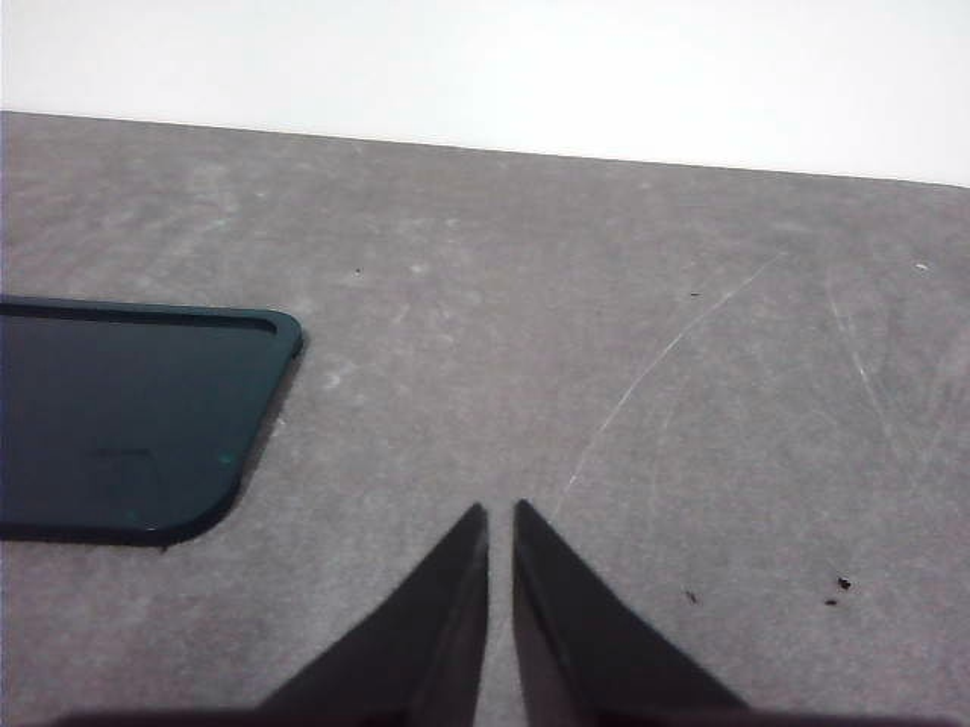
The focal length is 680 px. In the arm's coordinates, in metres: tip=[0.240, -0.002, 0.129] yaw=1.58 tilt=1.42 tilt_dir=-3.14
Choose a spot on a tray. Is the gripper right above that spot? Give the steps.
Tray: at (123, 417)
Going straight down, the gripper lands: below the picture
Offset right in the picture ≈ -0.166 m
Offset up in the picture ≈ 0.164 m
Picture right, in the arm's axes = (cos(yaw), sin(yaw)) = (cos(1.58), sin(1.58)) = (-0.009, 1.000)
Picture up, in the arm's axes = (-sin(yaw), cos(yaw)) = (-1.000, -0.009)
Move = offset right * picture right + offset up * picture up = -0.166 * (-0.009, 1.000) + 0.164 * (-1.000, -0.009) = (-0.163, -0.167) m
New position = tip + move = (0.240, -0.002) + (-0.163, -0.167) = (0.077, -0.169) m
Distance to move = sqrt((-0.163)^2 + (-0.167)^2) = 0.233 m
Lined up (within 0.02 m)? 0.233 >= 0.02, so no
